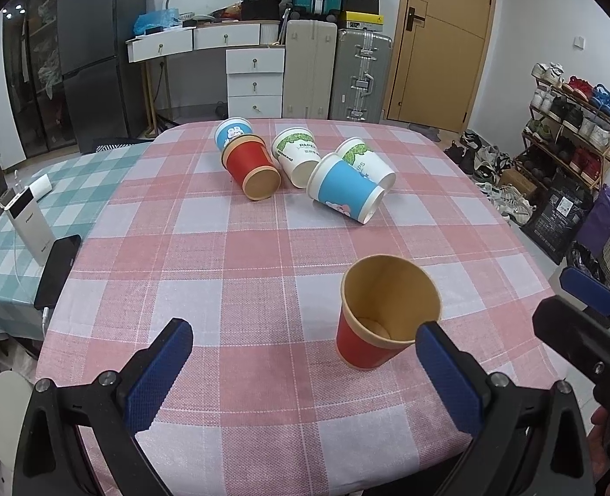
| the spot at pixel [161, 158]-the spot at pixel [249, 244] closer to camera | the spot at pixel [249, 244] |
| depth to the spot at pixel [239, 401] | 18.6 cm |
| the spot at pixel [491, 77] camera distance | 179.0 cm |
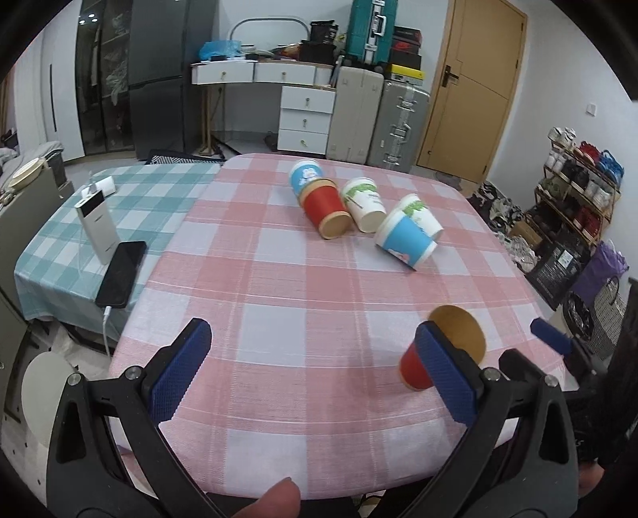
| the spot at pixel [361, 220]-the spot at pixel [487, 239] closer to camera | the spot at pixel [361, 220] |
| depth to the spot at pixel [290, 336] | 26.0 cm |
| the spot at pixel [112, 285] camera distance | 34.0 cm |
